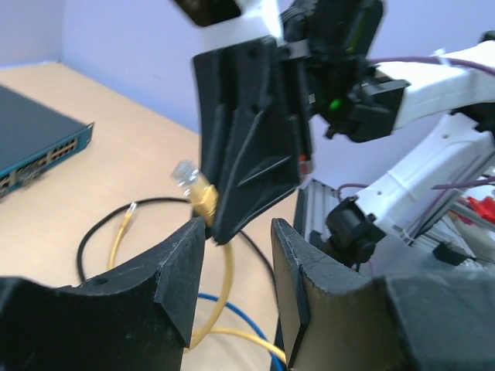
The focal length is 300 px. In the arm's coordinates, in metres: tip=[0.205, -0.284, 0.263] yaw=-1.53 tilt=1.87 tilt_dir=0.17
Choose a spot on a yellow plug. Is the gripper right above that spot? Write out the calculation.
Yellow plug: at (202, 193)
Going straight down, the gripper lands: below the picture
Error right in the picture ≈ -0.020 m
Error up in the picture ≈ 0.016 m
Picture right, in the arm's axes = (cos(yaw), sin(yaw)) = (cos(-1.53), sin(-1.53)) = (0.041, -0.999)
Picture up, in the arm's axes = (-sin(yaw), cos(yaw)) = (0.999, 0.041)
Move = error right * picture right + error up * picture up = -0.020 * (0.041, -0.999) + 0.016 * (0.999, 0.041) = (0.015, 0.021) m
Target = tip + move = (0.205, -0.284) + (0.015, 0.021) = (0.220, -0.263) m
Length of the move = sqrt(0.015^2 + 0.021^2) = 0.026 m
Lined up (within 0.02 m)? 0.026 >= 0.02, so no
